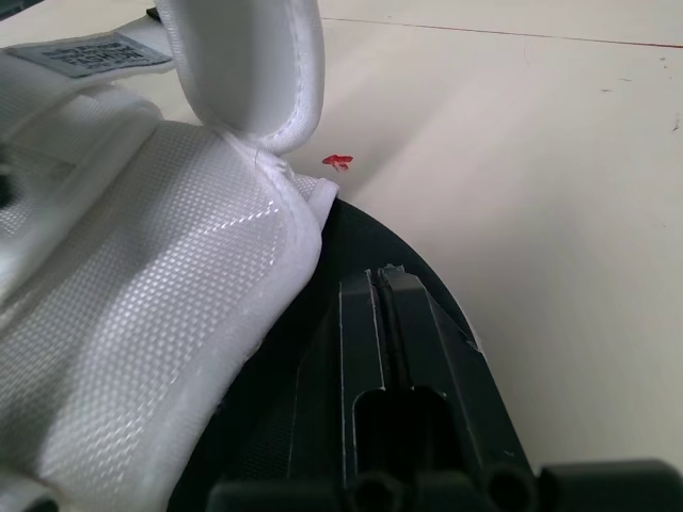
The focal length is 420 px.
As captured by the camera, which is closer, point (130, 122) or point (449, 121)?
point (130, 122)

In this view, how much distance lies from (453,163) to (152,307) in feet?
0.47

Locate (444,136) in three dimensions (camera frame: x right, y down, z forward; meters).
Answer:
(0.047, -0.058, 0.199)

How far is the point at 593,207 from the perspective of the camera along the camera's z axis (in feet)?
0.51

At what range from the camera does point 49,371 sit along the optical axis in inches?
3.19

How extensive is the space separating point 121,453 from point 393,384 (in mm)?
49

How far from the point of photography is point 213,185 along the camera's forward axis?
0.340 ft

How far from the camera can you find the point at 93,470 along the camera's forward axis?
0.07m

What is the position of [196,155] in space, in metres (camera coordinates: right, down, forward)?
(-0.038, -0.026, 0.108)

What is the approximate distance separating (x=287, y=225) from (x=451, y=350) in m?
0.05

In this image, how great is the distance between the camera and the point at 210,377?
0.247 feet

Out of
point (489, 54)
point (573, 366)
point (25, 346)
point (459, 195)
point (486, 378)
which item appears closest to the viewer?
point (486, 378)

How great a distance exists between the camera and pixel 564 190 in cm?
16.2

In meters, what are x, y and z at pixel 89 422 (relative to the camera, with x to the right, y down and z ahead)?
(-0.046, 0.030, 0.075)

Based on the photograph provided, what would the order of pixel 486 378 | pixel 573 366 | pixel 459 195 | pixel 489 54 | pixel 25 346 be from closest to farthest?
pixel 486 378 < pixel 25 346 < pixel 573 366 < pixel 459 195 < pixel 489 54

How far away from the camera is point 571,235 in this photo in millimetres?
149

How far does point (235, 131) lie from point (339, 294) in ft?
0.20

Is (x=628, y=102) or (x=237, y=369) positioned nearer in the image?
(x=237, y=369)

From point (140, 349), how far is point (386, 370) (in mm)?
48

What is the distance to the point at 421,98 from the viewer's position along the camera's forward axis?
0.22m

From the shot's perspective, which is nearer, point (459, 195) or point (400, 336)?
point (400, 336)

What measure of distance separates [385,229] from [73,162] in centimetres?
7.4

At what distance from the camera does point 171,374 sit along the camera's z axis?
7.7 centimetres
